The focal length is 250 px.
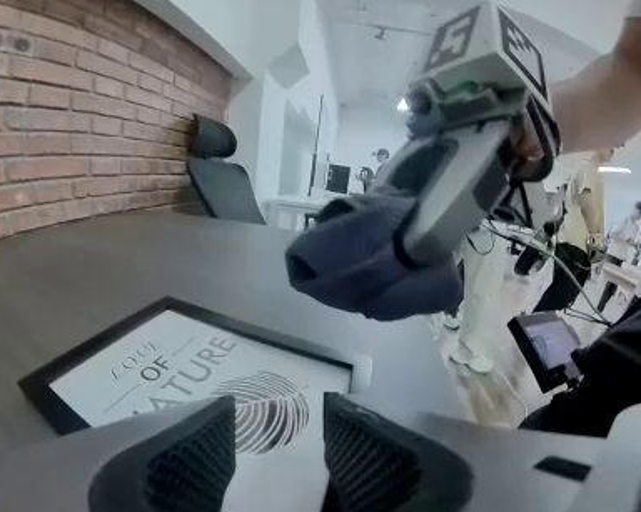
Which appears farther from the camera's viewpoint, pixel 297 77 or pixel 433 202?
pixel 297 77

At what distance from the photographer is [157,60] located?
646 millimetres

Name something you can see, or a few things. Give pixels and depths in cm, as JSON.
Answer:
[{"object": "cloth", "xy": [363, 269], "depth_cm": 12.3}]

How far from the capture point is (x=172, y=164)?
864 mm

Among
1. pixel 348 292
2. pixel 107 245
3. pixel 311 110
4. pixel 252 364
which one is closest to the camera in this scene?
pixel 348 292

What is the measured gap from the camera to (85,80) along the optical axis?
415 mm

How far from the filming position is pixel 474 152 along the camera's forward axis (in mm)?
130

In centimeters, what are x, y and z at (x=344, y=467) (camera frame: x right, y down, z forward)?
(1.2, 7.8, 7.6)

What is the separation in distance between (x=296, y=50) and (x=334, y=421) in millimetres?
1586

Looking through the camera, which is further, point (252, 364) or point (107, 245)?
point (107, 245)

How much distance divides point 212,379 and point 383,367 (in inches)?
5.26

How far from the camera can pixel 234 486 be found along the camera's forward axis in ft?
0.275

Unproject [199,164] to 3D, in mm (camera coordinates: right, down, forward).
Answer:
(-454, -365, 874)

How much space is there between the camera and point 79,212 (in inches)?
19.21

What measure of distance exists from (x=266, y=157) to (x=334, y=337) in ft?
4.557

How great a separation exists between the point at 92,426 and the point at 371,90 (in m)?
5.771

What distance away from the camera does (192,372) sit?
0.145 meters

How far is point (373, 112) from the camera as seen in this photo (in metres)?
4.832
